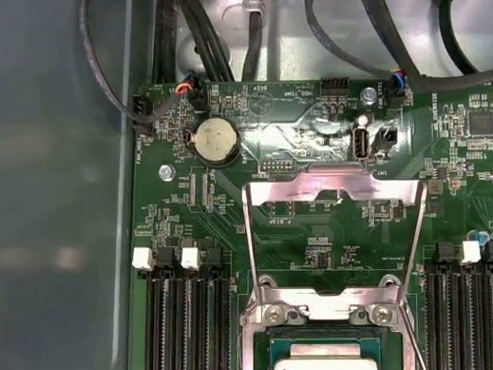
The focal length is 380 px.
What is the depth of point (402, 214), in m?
0.17
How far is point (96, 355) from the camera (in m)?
0.15
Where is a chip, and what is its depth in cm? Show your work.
Location: (481, 119)
Endpoints: (481, 111), (481, 135)
Size in pixels = 135 - 111 = 24 px
Physical size ≈ 1.1 cm
Depth = focal length × physical size / size in pixels = 380 × 1.1 / 24 = 17.4 cm
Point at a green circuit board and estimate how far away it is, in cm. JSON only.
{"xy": [472, 143], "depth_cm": 17.2}
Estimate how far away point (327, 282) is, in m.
0.17
